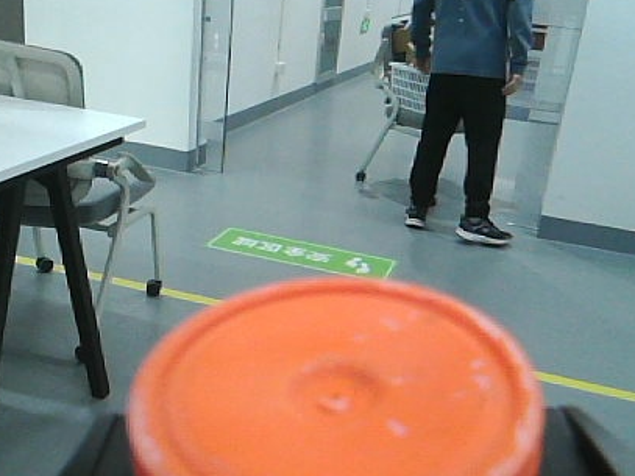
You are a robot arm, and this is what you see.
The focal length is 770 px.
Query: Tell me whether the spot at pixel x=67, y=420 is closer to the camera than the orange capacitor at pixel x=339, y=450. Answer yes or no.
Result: no
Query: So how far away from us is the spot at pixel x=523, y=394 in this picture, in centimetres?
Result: 8.2
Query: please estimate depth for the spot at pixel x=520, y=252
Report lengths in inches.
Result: 136.9
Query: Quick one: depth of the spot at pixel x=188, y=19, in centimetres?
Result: 398.7
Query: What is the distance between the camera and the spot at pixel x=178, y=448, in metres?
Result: 0.076
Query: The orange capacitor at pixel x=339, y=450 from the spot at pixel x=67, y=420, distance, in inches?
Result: 78.8
